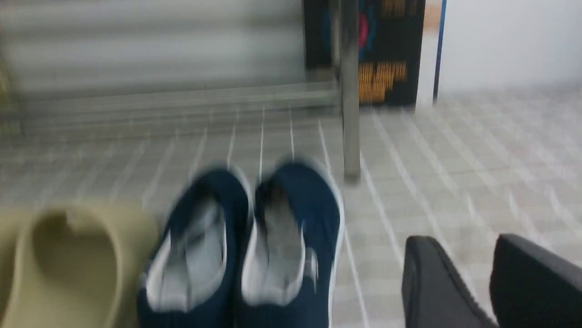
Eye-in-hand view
**Question:** Measure how far the surface at <212, 37> and the surface at <545, 30> are from each other.
**Answer:** 65.2 centimeters

**Question:** How far away does the surface at <60, 287> sit from the point where this was shot?
**Answer:** 35.8 centimeters

**Question:** Determine the distance from the surface at <150, 46> to the surface at <68, 250>.
**Answer:** 55.4 centimeters

**Question:** Give me the depth of the surface at <410, 45>.
**Answer:** 76.7 centimeters

**Question:** Is the surface at <212, 37> nearer to the point the photo was taken from than the surface at <68, 250>? (Y/N)
**Answer:** N

**Question:** Could you tell me how far apart the surface at <60, 287> and the surface at <549, 51> really are?
**Answer:** 91.7 centimeters

**Question:** Range to the surface at <549, 51>?
**Answer:** 82.5 centimeters

**Question:** what depth is the surface at <150, 46> at
**Answer:** 81.8 centimeters

